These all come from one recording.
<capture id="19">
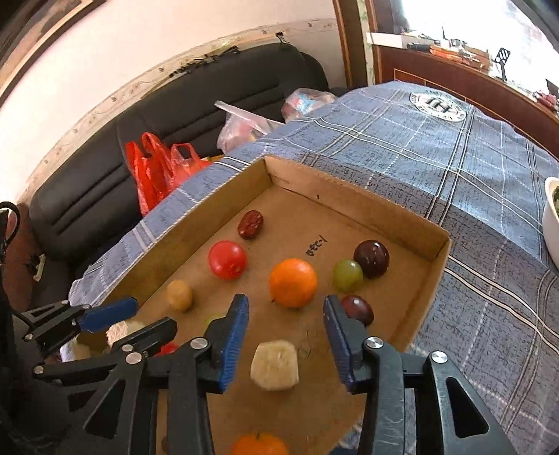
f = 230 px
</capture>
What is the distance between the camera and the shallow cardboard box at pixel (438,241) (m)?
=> 0.142 m or so.
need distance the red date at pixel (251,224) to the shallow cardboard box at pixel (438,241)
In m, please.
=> Roughly 0.162 m in a straight line.
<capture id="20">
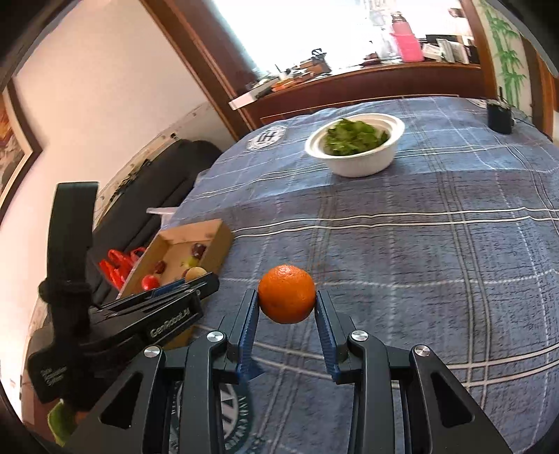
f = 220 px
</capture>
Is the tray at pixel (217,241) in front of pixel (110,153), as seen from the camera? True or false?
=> True
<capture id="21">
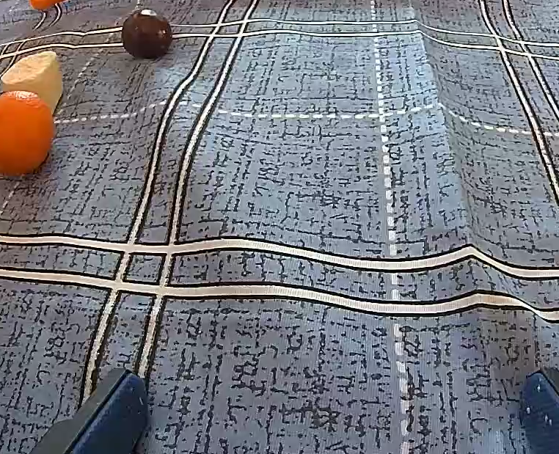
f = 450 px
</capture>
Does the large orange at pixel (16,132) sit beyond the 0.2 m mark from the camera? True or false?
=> False
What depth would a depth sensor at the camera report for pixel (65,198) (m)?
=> It's roughly 0.163 m from the lens.
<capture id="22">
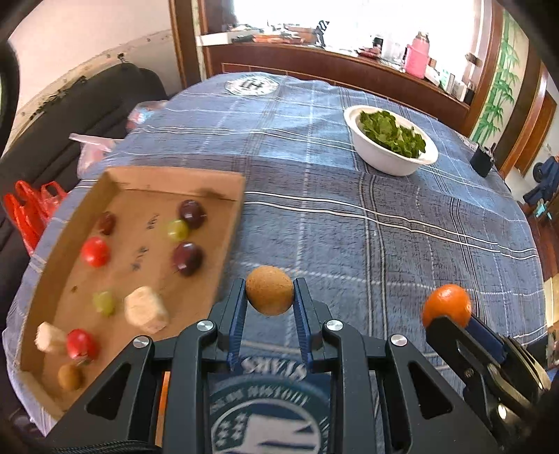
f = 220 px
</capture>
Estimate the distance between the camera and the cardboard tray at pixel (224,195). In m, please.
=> 0.229 m.
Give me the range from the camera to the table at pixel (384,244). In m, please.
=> About 0.201 m.
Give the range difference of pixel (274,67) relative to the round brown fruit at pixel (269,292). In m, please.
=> About 0.580 m further away.
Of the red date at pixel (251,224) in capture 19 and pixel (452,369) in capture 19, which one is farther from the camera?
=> The red date at pixel (251,224) in capture 19 is deeper.
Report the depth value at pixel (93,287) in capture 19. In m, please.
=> 0.202 m from the camera.
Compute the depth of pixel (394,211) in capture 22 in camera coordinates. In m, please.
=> Estimated at 0.229 m.
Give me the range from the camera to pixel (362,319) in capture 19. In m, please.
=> About 0.129 m.
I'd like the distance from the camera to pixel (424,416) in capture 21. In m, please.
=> The depth is 0.104 m.
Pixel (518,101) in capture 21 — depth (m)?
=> Roughly 0.178 m.
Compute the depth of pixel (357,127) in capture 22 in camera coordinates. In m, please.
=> About 0.266 m from the camera.
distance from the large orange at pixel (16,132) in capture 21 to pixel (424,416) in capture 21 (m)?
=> 0.177 m or so.
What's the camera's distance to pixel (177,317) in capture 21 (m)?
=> 0.129 m or so.
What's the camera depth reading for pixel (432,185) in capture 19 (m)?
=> About 0.212 m.
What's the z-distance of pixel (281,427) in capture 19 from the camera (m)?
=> Roughly 0.106 m from the viewpoint.
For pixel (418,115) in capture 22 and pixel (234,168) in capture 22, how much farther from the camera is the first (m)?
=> Close to 0.136 m.
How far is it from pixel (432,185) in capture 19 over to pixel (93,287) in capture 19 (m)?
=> Just about 0.419 m.
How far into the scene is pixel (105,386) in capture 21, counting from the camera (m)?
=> About 0.099 m.
